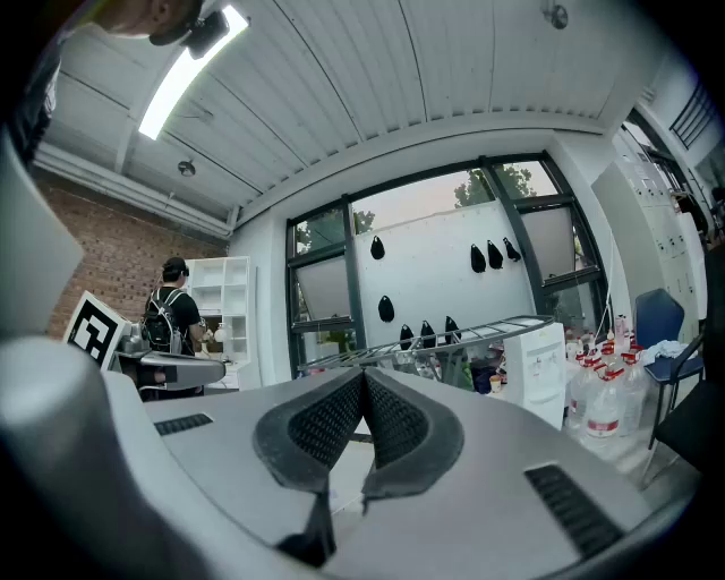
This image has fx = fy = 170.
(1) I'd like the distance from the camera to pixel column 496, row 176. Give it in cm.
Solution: 139.4 centimeters
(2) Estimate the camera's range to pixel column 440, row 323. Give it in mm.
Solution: 1489 millimeters
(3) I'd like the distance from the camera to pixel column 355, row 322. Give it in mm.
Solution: 1691 millimeters
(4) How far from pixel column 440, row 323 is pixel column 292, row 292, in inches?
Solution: 68.4 inches
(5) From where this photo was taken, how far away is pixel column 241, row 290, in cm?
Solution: 177.6 centimeters
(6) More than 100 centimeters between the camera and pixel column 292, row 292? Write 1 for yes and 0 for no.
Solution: 1
